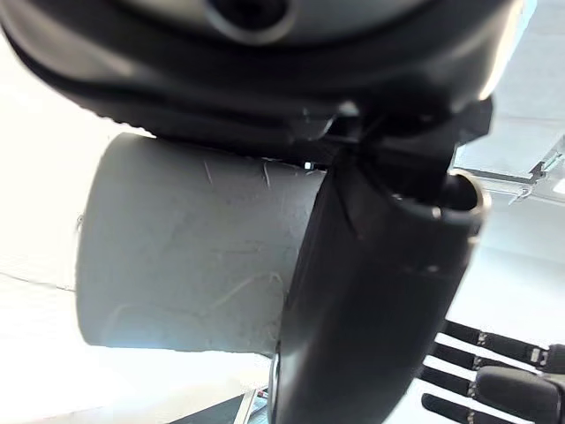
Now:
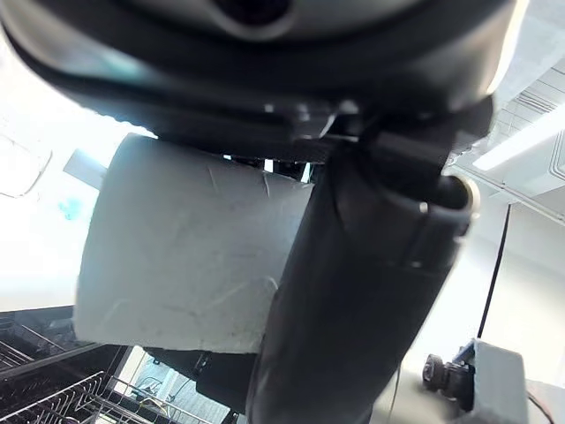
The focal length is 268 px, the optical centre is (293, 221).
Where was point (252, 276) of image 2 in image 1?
moved
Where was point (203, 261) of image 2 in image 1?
moved
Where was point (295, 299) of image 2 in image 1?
on the gripper
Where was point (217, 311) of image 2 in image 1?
moved
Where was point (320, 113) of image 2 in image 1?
on the gripper
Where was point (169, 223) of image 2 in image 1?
moved
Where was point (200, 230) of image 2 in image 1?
moved
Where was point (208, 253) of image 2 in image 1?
moved
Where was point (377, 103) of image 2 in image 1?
on the gripper
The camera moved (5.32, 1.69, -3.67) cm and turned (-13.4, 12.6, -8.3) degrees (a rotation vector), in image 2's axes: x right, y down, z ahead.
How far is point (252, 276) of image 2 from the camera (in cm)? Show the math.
Match in image 1: it moved, so can't triangulate
Depth by eye ~ 7.5 cm
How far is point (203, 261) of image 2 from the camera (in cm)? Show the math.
Match in image 1: it moved, so can't triangulate
Depth by eye ~ 7.2 cm
